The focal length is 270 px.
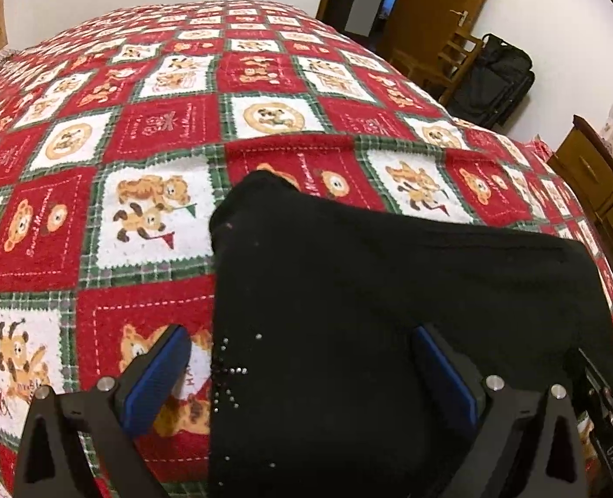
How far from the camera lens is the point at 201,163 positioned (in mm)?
161

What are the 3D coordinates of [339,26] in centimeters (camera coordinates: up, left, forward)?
(318.8, -49.9, 281.8)

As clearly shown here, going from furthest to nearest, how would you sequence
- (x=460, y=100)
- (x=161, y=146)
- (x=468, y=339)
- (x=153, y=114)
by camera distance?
(x=460, y=100), (x=153, y=114), (x=161, y=146), (x=468, y=339)

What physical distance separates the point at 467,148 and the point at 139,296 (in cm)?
34.5

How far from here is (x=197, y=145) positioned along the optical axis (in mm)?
171

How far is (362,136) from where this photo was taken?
0.643 feet

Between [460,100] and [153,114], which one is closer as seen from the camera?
[153,114]

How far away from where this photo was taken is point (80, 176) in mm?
135

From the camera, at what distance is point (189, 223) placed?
5.44 inches

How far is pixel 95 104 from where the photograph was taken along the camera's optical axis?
0.186m

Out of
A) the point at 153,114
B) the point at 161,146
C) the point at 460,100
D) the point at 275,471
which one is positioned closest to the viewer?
the point at 275,471

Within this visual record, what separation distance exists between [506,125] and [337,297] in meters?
1.947

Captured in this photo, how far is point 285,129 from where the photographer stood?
200 millimetres

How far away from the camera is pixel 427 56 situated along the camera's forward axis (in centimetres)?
156.4

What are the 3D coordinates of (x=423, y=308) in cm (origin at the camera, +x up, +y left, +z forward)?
(-2.6, -5.2, 10.7)

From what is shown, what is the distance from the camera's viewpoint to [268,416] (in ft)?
0.243

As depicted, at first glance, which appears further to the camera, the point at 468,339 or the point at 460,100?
the point at 460,100

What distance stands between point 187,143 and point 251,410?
17.6 cm

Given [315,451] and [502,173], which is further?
[502,173]

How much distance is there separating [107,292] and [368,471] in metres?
0.140

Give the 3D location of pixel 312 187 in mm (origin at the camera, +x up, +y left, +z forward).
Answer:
(40, -4, 171)

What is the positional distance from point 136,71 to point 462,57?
210.9 cm

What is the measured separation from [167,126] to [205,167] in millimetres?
67
